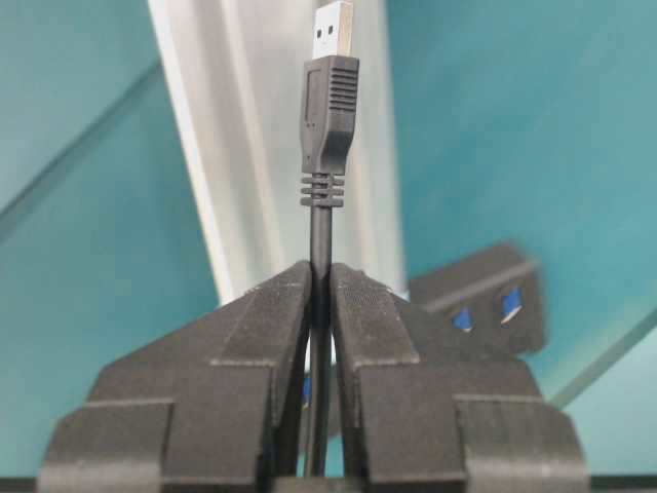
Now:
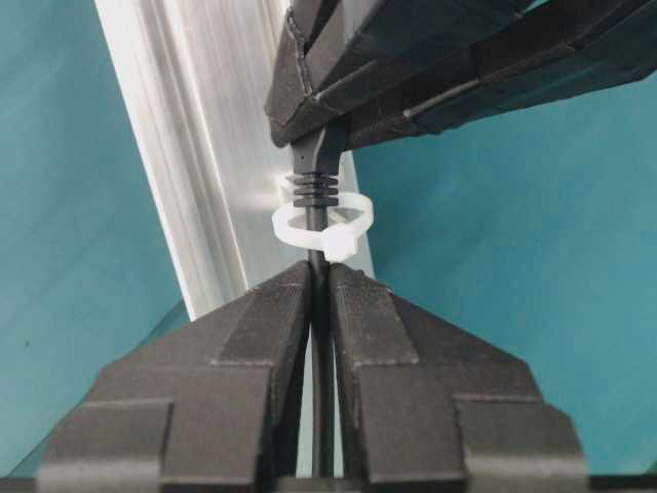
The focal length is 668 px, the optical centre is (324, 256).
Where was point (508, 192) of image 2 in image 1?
out of view
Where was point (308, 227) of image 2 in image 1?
moved
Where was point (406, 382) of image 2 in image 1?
on the gripper
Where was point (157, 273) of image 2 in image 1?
[133, 30]
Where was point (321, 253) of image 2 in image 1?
moved
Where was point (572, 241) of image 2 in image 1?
[603, 51]
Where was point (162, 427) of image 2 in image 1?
on the gripper
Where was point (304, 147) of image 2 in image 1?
moved
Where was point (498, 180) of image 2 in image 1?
out of view
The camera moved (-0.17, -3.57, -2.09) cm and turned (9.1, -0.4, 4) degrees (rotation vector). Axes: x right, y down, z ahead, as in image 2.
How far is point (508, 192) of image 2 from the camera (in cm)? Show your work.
In image 1: out of view, so can't triangulate
Depth ~ 25.4 cm
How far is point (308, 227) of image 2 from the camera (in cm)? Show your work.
In image 1: it moved, so can't triangulate
Depth ~ 14.6 cm
